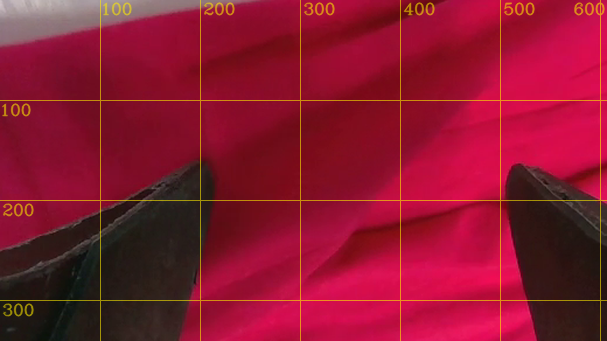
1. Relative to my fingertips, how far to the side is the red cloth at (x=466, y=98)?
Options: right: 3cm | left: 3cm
right: 3cm
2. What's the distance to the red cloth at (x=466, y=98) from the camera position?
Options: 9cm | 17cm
17cm
